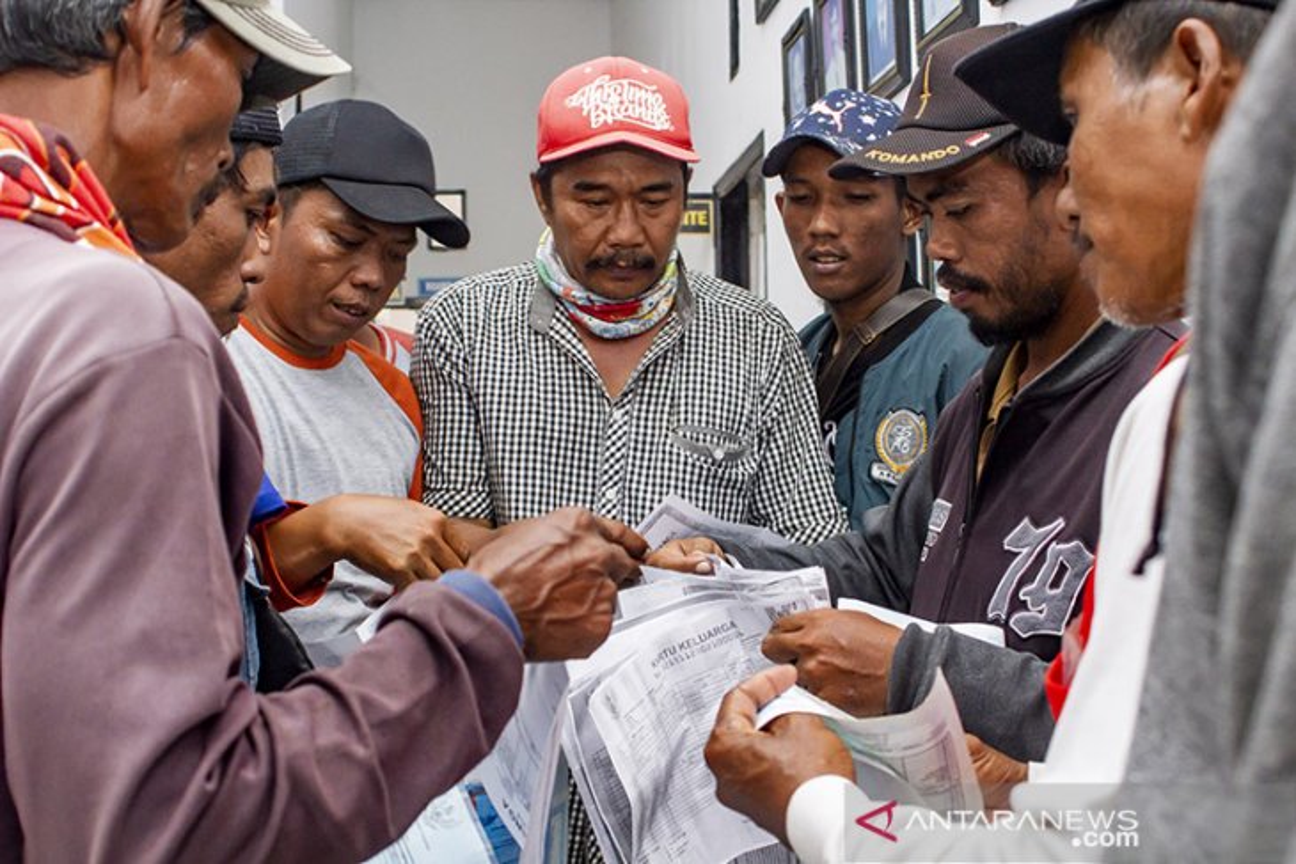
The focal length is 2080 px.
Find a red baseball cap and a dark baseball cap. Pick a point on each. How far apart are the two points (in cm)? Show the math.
Red baseball cap: pixel (613, 110), depth ~ 255.9 cm
Dark baseball cap: pixel (370, 165), depth ~ 248.7 cm
Difference in the image plane ~ 30.0 cm
Depth difference = 255.9 - 248.7 = 7.2 cm
Straight-line distance = sqrt(difference in the image plane**2 + depth difference**2) = sqrt(30.0**2 + 7.2**2) = 30.9 cm
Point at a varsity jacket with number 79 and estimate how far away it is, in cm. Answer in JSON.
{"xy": [993, 533], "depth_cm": 197.6}
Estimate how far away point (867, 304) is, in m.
2.810
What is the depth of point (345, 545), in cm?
195.1
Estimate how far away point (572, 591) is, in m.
1.647
